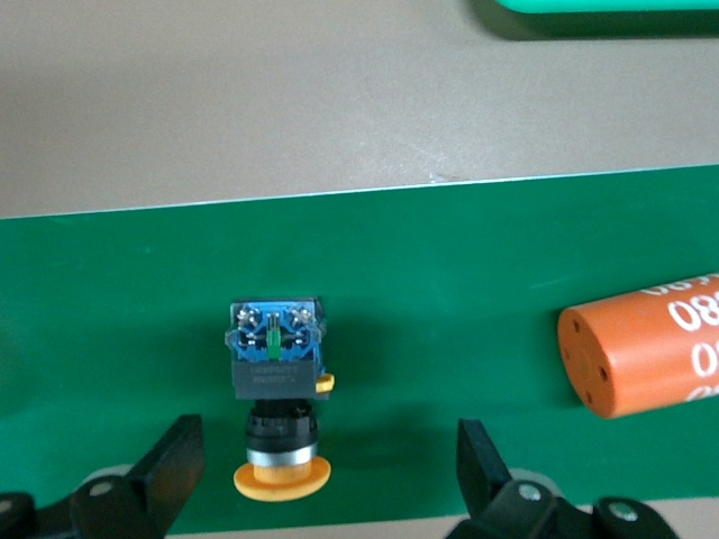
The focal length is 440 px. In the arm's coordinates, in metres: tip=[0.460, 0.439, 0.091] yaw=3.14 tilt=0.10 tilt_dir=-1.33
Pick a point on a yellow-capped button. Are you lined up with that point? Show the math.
Yellow-capped button: pixel (275, 381)
Spot straight below the gripper: (339, 405)
Error right in the image ≈ -0.023 m
Error up in the image ≈ 0.018 m
Image right, in the arm's axes = (cos(yaw), sin(yaw)) = (cos(3.14), sin(3.14)) = (-1.000, 0.002)
Image up, in the arm's axes = (-sin(yaw), cos(yaw)) = (-0.002, -1.000)
Move = error right * image right + error up * image up = -0.023 * (-1.000, 0.002) + 0.018 * (-0.002, -1.000) = (0.023, -0.018) m
New position = tip + move = (0.460, 0.439) + (0.023, -0.018) = (0.483, 0.421) m
Length of the move = sqrt(0.023^2 + (-0.018)^2) = 0.029 m
Lined up (within 0.02 m)? 0.029 >= 0.02, so no
